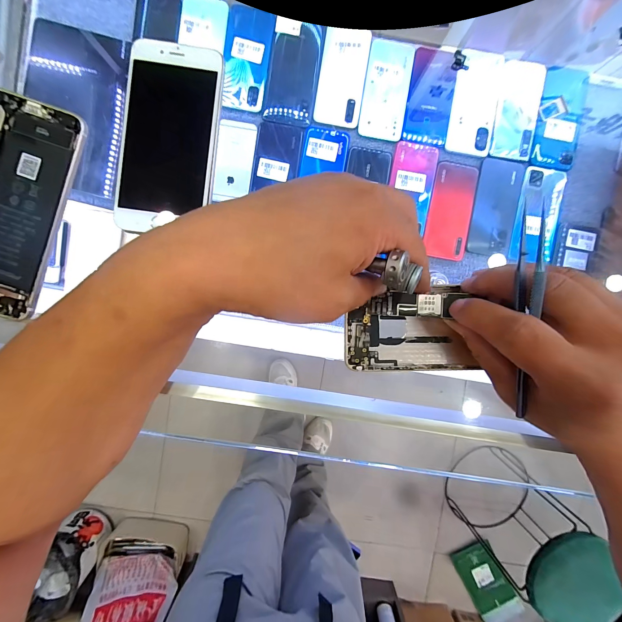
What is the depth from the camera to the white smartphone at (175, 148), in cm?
20.4
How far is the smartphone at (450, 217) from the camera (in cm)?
49.3
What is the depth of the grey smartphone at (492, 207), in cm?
49.1
